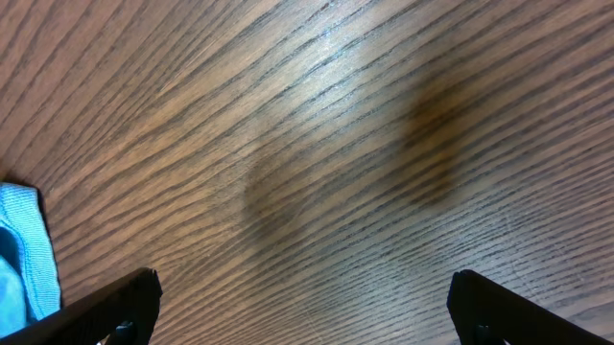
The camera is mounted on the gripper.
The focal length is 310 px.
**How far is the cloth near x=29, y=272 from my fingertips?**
The distance separating the cloth near x=29, y=272 from the fingertips is 19.4cm.

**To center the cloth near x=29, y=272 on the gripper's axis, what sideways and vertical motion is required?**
Aligning the claw with the cloth near x=29, y=272 in the gripper's frame takes 16.8cm to the left and 6.3cm down.

